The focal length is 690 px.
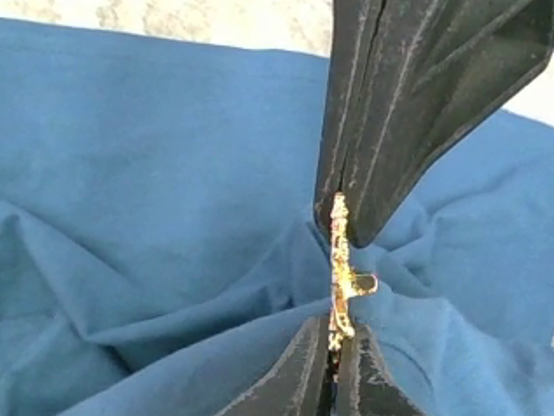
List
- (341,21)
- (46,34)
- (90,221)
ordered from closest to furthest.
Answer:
(341,21), (90,221), (46,34)

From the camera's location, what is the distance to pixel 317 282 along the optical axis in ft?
1.285

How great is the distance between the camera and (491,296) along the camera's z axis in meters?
0.407

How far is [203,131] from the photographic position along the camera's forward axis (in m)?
0.422

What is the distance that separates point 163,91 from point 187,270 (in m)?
0.114

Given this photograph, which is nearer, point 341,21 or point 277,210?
point 341,21

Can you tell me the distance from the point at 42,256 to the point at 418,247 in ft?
0.658

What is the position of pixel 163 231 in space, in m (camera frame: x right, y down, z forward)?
(-0.062, 0.014, 0.393)

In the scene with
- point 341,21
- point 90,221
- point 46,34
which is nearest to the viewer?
point 341,21

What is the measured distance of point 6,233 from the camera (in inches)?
14.32

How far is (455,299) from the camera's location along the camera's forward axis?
40.2 centimetres

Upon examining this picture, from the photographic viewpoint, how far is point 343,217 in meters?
0.142

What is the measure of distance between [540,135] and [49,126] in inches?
12.38

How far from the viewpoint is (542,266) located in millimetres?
422

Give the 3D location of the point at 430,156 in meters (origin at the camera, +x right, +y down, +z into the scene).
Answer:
(0.037, -0.012, 0.162)

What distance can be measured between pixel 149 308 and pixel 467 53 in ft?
0.822

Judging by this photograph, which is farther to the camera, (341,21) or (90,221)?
(90,221)

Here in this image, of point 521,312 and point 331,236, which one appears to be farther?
point 521,312

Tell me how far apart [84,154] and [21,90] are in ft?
0.171

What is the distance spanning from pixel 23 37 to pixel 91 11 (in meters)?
0.044

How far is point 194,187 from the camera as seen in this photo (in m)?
0.407

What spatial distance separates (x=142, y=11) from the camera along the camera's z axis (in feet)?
1.484

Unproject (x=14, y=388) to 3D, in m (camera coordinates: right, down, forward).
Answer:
(-0.126, 0.088, 0.345)
